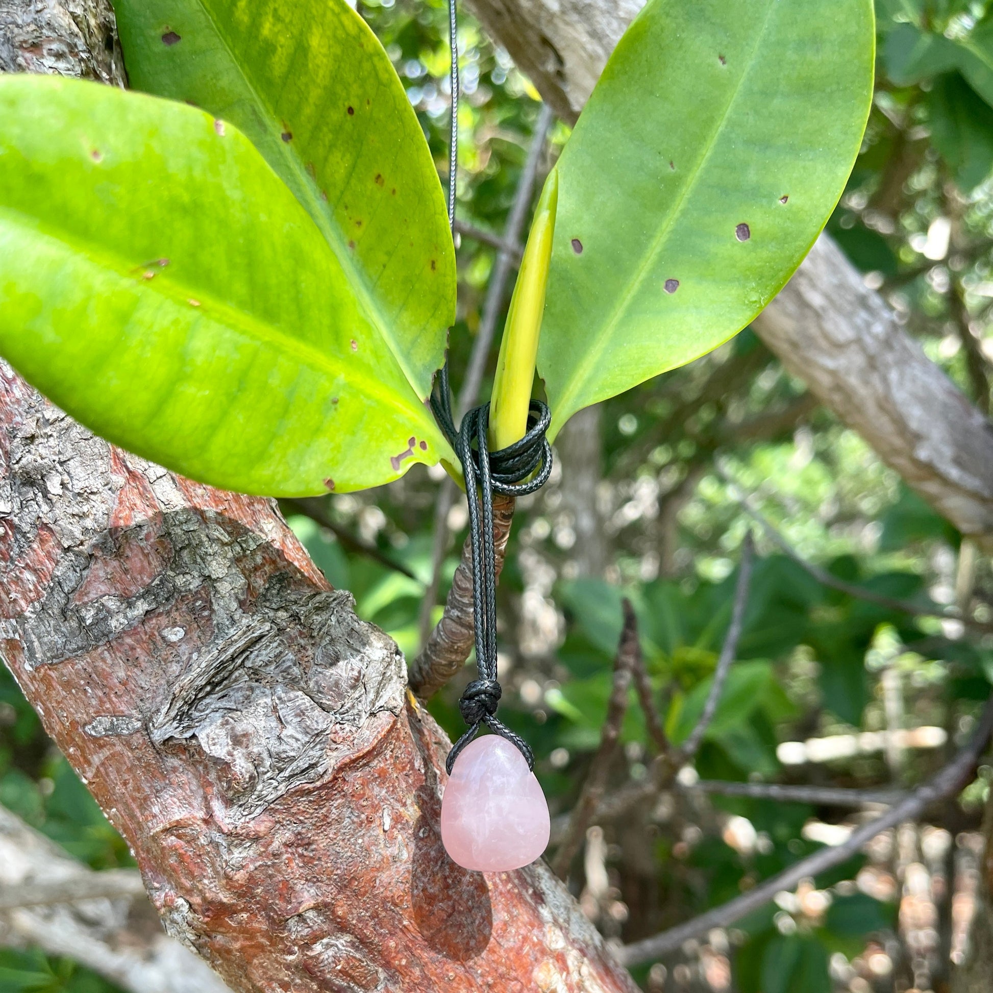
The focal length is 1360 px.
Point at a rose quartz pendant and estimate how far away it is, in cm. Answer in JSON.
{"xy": [494, 809], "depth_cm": 22.7}
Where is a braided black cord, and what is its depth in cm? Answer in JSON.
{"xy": [481, 539], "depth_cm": 23.4}
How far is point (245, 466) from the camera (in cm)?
21.3
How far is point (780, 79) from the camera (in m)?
0.254
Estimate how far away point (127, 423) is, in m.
0.202
